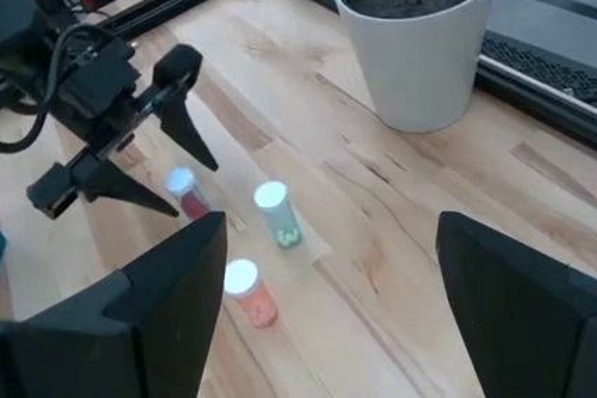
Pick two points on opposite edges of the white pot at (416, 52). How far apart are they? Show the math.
True size ≈ 11.9 cm
Opposite edges: (340, 15), (479, 46)
Size in pixels = √((479 - 340)² + (46 - 15)²) = 142 px
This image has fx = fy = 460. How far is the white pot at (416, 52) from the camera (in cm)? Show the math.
Depth = focal length × true size / size in pixels = 460 × 11.9 / 142 = 38.5 cm
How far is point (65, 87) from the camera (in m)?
0.331
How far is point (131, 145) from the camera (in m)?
0.548
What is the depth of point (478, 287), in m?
0.087
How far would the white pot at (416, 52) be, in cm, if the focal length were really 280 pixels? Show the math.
Depth = focal length × true size / size in pixels = 280 × 11.9 / 142 = 23.5 cm
